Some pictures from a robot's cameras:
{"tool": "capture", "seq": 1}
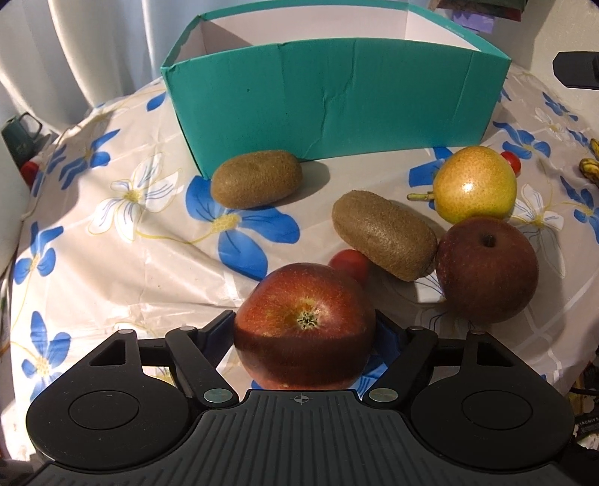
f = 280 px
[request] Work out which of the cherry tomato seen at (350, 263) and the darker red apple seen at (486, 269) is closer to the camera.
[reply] The darker red apple is closest.
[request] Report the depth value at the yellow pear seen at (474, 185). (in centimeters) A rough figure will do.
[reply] Roughly 15 centimetres.
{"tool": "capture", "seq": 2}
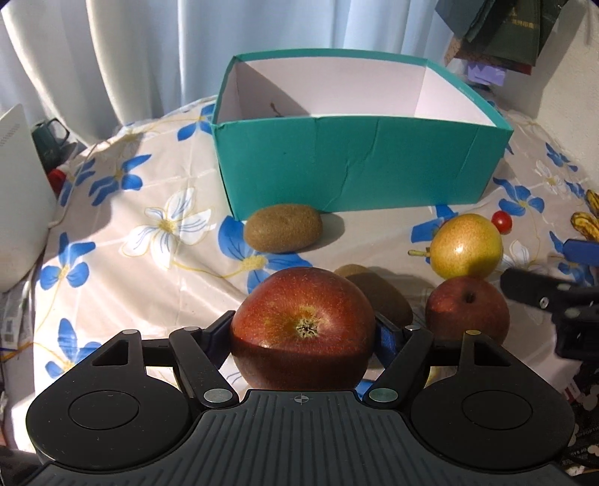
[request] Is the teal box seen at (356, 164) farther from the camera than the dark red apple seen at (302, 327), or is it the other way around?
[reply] The teal box is deeper.
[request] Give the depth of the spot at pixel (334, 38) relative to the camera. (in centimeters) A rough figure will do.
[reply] Somewhere near 46 centimetres.
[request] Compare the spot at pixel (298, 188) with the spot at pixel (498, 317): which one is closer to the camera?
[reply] The spot at pixel (498, 317) is closest.
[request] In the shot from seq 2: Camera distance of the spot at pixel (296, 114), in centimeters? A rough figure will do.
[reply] The camera is 38 centimetres from the spot at pixel (296, 114).
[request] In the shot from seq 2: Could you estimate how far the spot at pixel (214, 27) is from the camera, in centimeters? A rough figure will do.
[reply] Looks like 35 centimetres.
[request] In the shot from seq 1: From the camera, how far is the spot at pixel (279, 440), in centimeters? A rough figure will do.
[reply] Approximately 5 centimetres.
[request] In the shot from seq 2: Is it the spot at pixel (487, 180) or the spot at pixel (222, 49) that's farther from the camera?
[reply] I think the spot at pixel (222, 49).
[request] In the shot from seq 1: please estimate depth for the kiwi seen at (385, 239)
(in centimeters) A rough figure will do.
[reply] 15 centimetres or so.
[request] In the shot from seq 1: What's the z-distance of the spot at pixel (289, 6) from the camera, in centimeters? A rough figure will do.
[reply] The camera is 25 centimetres from the spot at pixel (289, 6).
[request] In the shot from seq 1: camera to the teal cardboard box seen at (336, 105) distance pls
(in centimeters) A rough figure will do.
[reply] 18 centimetres or so.
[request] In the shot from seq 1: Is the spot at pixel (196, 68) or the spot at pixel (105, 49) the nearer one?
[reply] The spot at pixel (196, 68) is closer to the camera.
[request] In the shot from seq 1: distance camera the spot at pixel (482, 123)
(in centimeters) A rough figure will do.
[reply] I'd estimate 21 centimetres.
